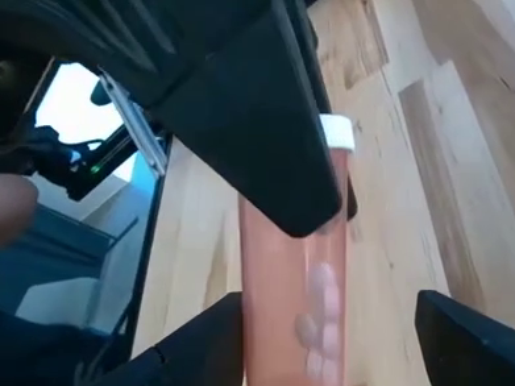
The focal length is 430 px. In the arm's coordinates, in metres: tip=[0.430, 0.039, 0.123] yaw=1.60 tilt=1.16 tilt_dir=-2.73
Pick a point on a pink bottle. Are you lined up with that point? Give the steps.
Pink bottle: pixel (294, 266)
Going straight down, the gripper lands at: (340, 307)
Offset right in the picture ≈ 0.005 m, after correcting for the viewing angle (in raw pixels, the point is left of the landing spot)
Offset up in the picture ≈ -0.002 m
Picture right, in the arm's axes = (cos(yaw), sin(yaw)) = (cos(1.60), sin(1.60)) = (-0.029, 1.000)
Picture up, in the arm's axes = (-sin(yaw), cos(yaw)) = (-1.000, -0.029)
Move = offset right × picture right + offset up × picture up = 0.005 × (-0.029, 1.000) + (-0.002) × (-1.000, -0.029) = (0.002, 0.005) m
New position = tip + move = (0.430, 0.039) + (0.002, 0.005) = (0.432, 0.044) m
Distance to move = √(0.002² + 0.005²) = 0.005 m
Lined up (within 0.02 m)? 0.005 < 0.02, so yes
